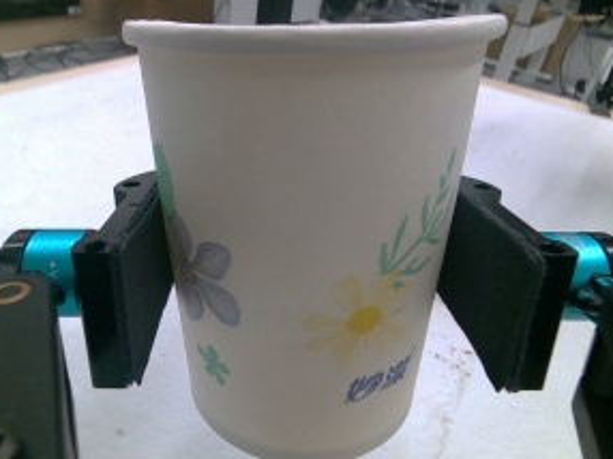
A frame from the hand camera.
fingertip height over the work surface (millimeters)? 74 millimetres.
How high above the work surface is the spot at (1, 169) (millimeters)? 0 millimetres.
